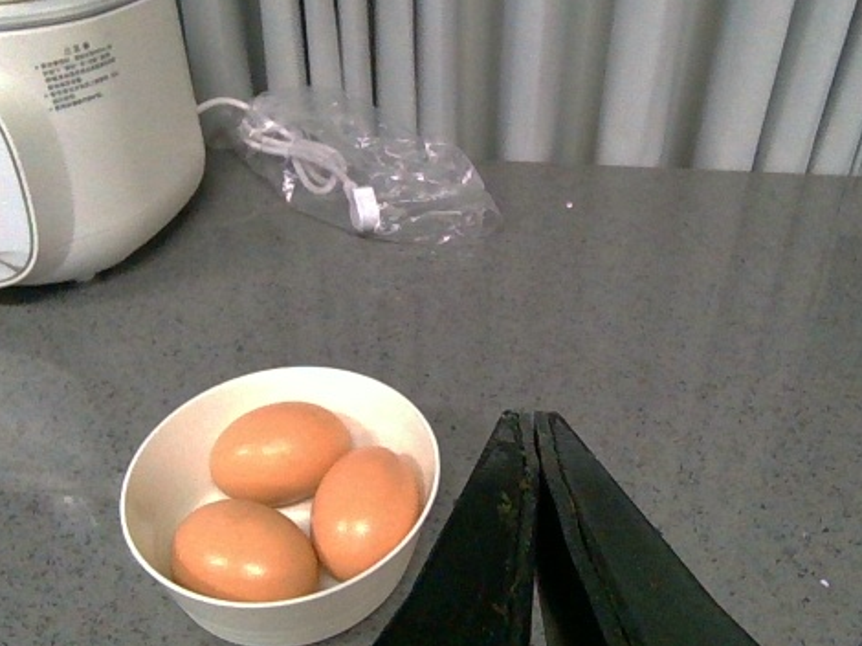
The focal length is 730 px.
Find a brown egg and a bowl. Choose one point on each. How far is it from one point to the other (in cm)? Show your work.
Brown egg: pixel (365, 509), depth ~ 26.7 cm
Bowl: pixel (169, 481), depth ~ 29.0 cm
Offset across the image ~ 8.1 cm
Depth offset = 29.0 - 26.7 = 2.3 cm
Distance = sqrt(offset across the image**2 + depth offset**2) = sqrt(8.1**2 + 2.3**2) = 8.4 cm
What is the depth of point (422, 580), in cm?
6.8
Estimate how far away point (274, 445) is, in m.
0.30
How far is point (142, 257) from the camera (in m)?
0.51
